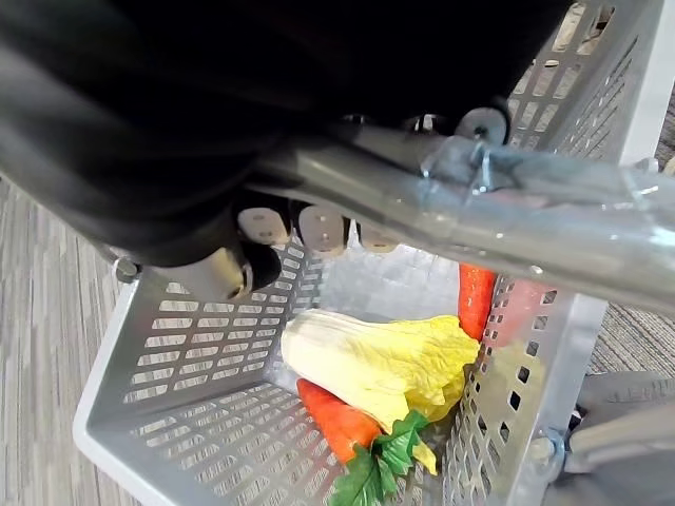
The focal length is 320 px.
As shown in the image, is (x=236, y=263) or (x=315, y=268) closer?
(x=236, y=263)

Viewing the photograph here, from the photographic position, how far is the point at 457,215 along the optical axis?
0.063m

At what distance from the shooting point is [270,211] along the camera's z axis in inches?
3.33

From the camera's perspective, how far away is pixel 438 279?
371mm

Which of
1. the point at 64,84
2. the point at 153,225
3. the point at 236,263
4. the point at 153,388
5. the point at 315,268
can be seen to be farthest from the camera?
the point at 315,268

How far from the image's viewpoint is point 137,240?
0.223 ft

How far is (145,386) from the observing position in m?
0.258

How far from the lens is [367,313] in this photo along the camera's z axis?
0.393 m

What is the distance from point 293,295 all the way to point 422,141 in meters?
0.367

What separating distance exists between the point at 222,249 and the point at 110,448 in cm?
23.0

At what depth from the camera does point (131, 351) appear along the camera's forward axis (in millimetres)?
246

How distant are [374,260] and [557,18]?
0.343 m

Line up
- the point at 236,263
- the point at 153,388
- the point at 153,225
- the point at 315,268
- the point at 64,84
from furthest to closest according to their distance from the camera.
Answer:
the point at 315,268, the point at 153,388, the point at 236,263, the point at 153,225, the point at 64,84

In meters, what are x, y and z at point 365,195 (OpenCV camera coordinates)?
(0.008, -0.015, 0.068)

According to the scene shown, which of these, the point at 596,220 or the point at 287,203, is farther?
the point at 287,203

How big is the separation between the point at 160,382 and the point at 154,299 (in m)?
0.078

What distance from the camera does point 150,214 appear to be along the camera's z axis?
6.3cm

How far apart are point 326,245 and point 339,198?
0.025 meters

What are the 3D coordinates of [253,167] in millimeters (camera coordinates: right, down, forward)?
(-17, -22, 71)

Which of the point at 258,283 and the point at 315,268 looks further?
the point at 315,268

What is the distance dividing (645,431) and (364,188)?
0.521 ft

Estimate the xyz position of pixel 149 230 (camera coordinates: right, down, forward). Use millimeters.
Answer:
(-37, -7, 67)

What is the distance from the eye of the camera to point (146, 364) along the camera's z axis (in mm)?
268
